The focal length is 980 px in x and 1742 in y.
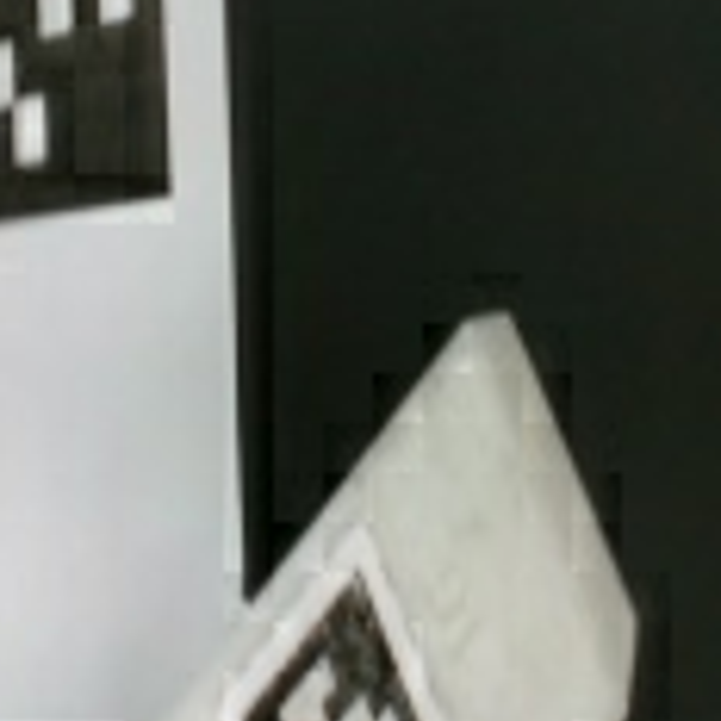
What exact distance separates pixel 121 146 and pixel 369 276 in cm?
4.5

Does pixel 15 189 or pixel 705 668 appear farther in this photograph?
pixel 15 189

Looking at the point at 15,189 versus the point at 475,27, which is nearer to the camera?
the point at 475,27

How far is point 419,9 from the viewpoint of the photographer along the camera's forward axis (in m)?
0.147

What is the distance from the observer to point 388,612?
11.8 centimetres

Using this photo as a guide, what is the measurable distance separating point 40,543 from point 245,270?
0.154 feet

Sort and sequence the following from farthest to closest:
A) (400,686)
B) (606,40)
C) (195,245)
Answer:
1. (195,245)
2. (606,40)
3. (400,686)

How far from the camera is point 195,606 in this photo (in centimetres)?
16.0

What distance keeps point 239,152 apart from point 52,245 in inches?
1.42

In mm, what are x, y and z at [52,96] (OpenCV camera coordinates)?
(-53, -26, 167)

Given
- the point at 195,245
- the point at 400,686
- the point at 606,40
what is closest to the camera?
the point at 400,686

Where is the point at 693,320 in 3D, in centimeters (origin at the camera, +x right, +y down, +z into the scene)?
(4.5, -0.3, 13.5)

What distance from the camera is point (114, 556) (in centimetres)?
16.4

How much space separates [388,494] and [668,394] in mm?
44

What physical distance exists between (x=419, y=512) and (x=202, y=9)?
6.8cm

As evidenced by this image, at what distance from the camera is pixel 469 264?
145mm

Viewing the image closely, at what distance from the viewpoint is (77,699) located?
0.167 meters

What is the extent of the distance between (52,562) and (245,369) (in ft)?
0.135

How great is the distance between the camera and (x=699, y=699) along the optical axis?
0.136 m

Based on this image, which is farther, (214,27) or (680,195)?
(214,27)

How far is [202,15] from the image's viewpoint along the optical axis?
0.158m

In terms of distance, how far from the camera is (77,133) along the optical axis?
16.5 cm

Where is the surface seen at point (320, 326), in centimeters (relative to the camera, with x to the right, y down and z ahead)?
(-0.6, -0.3, 15.2)
